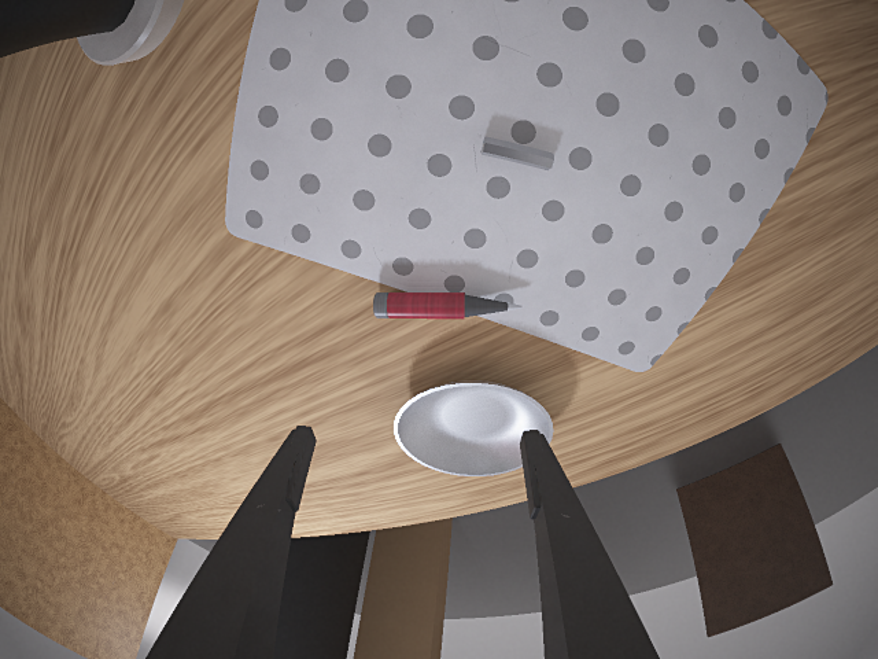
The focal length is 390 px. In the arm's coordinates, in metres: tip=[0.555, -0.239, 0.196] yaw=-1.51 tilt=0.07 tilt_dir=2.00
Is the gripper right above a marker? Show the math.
Marker: pixel (435, 305)
Spot straight below the gripper: (443, 262)
Gap right in the image ≈ -0.003 m
Gap up in the image ≈ -0.021 m
Image right, in the arm's axes = (cos(yaw), sin(yaw)) = (cos(-1.51), sin(-1.51)) = (0.061, -0.998)
Image up, in the arm's axes = (-sin(yaw), cos(yaw)) = (0.998, 0.061)
Move = gap right * image right + gap up * image up = -0.003 * (0.061, -0.998) + (-0.021) * (0.998, 0.061) = (-0.021, 0.002) m
Goal = tip + move = (0.555, -0.239) + (-0.021, 0.002) = (0.534, -0.237) m
Distance to move = sqrt((-0.021)^2 + 0.002^2) = 0.021 m
Lined up (within 0.02 m)? 0.021 >= 0.02, so no
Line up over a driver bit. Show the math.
Driver bit: pixel (517, 153)
Spot straight below the gripper: (443, 262)
Gap right in the image ≈ 0.037 m
Gap up in the image ≈ 0.069 m
Image right, in the arm's axes = (cos(yaw), sin(yaw)) = (cos(-1.51), sin(-1.51)) = (0.061, -0.998)
Image up, in the arm's axes = (-sin(yaw), cos(yaw)) = (0.998, 0.061)
Move = gap right * image right + gap up * image up = 0.037 * (0.061, -0.998) + 0.069 * (0.998, 0.061) = (0.071, -0.033) m
Goal = tip + move = (0.555, -0.239) + (0.071, -0.033) = (0.626, -0.272) m
Distance to move = sqrt(0.071^2 + (-0.033)^2) = 0.078 m
Already lined up (within 0.02 m)? 0.078 >= 0.02, so no
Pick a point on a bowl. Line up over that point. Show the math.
Bowl: pixel (469, 427)
Spot straight below the gripper: (443, 262)
Gap right in the image ≈ 0.022 m
Gap up in the image ≈ -0.155 m
Image right, in the arm's axes = (cos(yaw), sin(yaw)) = (cos(-1.51), sin(-1.51)) = (0.061, -0.998)
Image up, in the arm's axes = (-sin(yaw), cos(yaw)) = (0.998, 0.061)
Move = gap right * image right + gap up * image up = 0.022 * (0.061, -0.998) + (-0.155) * (0.998, 0.061) = (-0.153, -0.031) m
Goal = tip + move = (0.555, -0.239) + (-0.153, -0.031) = (0.402, -0.270) m
Distance to move = sqrt((-0.153)^2 + (-0.031)^2) = 0.156 m
Already lined up (within 0.02 m)? 0.156 >= 0.02, so no
